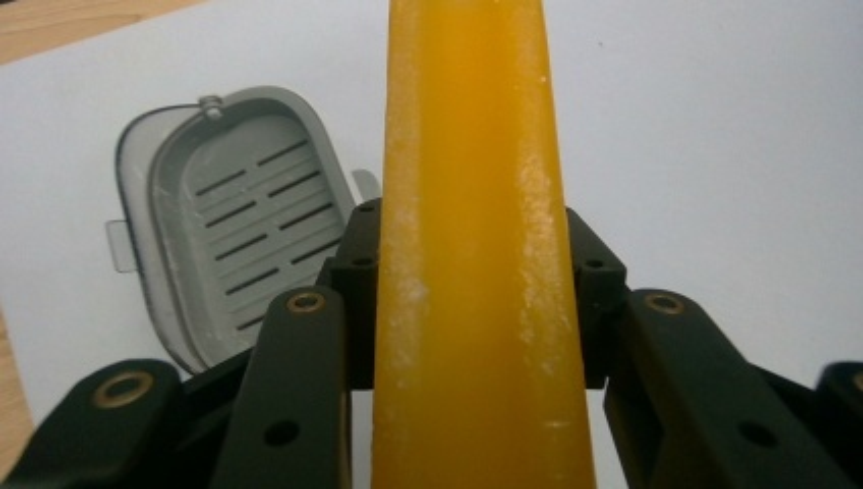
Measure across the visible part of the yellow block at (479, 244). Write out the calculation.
Actual span: about 3.2 cm
Opposite edges: (381, 244), (566, 244)
Span in the image = 566 - 381 = 185 px
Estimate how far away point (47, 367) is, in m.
0.193
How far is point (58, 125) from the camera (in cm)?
22.7
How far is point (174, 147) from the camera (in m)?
0.192
